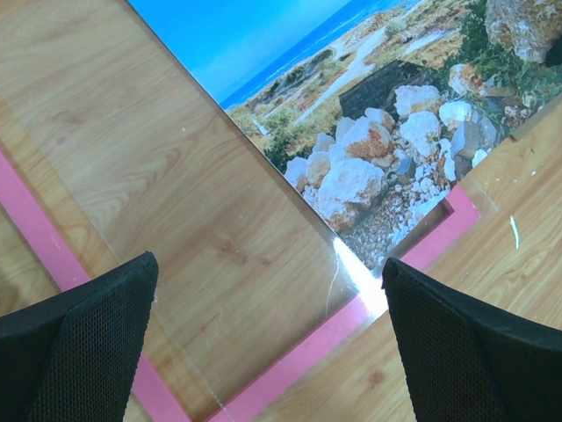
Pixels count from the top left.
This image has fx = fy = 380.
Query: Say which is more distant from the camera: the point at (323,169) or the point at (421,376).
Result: The point at (323,169) is further away.
